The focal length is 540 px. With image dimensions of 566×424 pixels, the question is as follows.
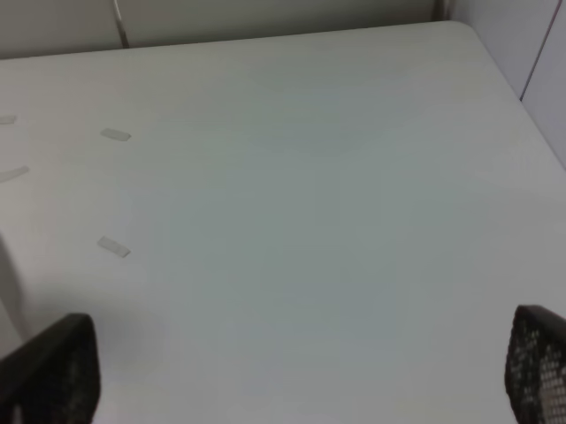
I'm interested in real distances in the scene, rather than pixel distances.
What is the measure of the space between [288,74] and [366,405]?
0.400 meters

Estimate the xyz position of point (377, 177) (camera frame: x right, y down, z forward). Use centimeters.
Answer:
(8.8, -3.4, 51.6)

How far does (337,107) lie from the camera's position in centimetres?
59.1

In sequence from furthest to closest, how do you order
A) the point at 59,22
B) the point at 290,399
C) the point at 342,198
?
the point at 59,22
the point at 342,198
the point at 290,399

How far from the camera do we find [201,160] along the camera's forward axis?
537 millimetres

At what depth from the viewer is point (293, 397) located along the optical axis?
0.372 metres

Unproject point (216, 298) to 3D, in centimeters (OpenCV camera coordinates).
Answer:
(-5.4, 6.8, 42.5)

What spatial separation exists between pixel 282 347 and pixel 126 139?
0.287m

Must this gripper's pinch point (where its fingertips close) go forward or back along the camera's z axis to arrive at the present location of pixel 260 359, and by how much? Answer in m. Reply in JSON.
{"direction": "forward", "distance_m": 0.270}

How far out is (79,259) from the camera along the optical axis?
1.485 ft

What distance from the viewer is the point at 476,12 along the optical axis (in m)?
0.685

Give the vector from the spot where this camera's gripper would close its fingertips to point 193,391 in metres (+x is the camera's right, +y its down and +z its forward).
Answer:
(-0.066, 0.095, 0.257)

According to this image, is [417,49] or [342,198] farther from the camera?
[417,49]

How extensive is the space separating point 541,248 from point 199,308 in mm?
286

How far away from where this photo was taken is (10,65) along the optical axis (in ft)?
2.135

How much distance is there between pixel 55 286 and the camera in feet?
1.419

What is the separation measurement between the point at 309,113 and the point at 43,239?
0.958ft

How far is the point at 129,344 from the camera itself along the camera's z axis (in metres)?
0.401

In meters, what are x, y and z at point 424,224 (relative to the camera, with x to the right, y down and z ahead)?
(0.123, 0.011, 0.474)

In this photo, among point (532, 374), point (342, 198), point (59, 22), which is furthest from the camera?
point (59, 22)

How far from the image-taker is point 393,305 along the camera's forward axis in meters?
0.419

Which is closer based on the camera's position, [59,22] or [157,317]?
[157,317]

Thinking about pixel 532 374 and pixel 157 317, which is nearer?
pixel 532 374

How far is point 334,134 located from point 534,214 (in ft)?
0.669

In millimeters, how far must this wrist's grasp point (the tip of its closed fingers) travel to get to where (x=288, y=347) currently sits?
285

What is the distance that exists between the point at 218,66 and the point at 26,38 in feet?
0.790

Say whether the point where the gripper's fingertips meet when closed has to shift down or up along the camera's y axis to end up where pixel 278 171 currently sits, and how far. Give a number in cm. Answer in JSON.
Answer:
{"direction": "up", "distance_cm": 7.0}
